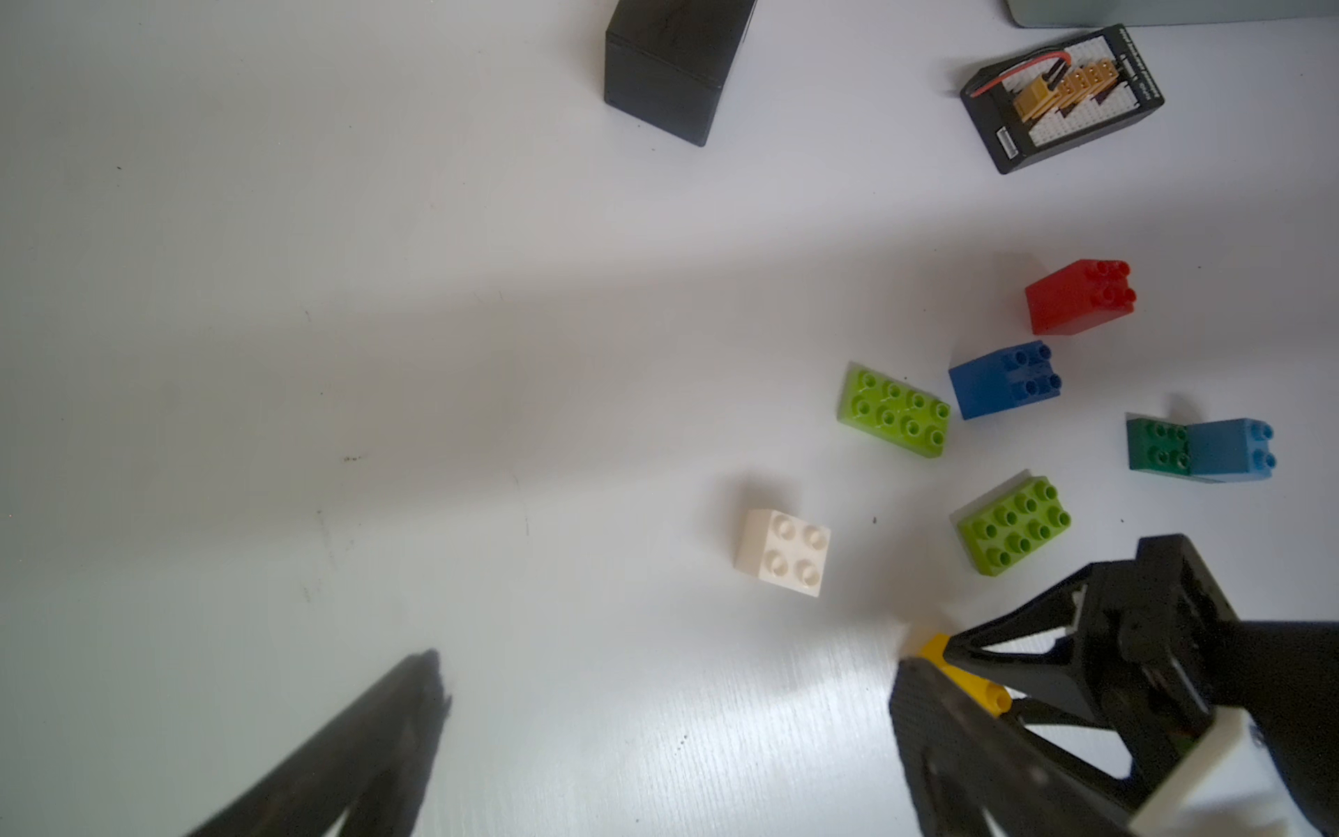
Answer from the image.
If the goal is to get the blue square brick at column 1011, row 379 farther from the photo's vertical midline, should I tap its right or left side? left
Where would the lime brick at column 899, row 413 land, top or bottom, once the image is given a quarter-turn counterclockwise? top
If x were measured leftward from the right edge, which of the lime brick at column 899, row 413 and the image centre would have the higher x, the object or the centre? the centre
